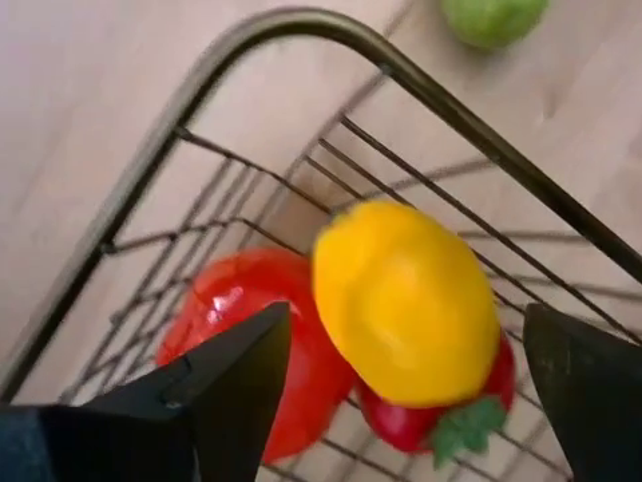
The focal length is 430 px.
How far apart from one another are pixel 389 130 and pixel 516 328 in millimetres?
137

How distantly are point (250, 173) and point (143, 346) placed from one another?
0.097 metres

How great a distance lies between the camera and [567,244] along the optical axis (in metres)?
0.229

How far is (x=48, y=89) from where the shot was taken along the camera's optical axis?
187mm

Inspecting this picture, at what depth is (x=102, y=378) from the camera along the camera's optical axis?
0.700ft

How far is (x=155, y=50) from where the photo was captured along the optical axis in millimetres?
189

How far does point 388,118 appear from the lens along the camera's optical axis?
0.673 ft

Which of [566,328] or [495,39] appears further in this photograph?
[495,39]

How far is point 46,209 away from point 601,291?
0.283 metres

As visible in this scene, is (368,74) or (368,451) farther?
(368,451)

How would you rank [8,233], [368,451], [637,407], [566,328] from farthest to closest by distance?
[368,451] → [8,233] → [566,328] → [637,407]

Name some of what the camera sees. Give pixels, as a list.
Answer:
- yellow fruit (407, 301)

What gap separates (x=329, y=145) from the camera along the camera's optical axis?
0.204m

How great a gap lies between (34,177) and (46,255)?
0.111 feet

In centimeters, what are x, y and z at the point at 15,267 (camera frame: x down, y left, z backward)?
(1.2, 13.4, -19.9)

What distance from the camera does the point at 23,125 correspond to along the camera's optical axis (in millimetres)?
189

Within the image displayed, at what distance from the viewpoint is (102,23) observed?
0.185m

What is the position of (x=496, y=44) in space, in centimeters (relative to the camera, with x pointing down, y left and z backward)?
(-8.4, -7.5, -18.0)
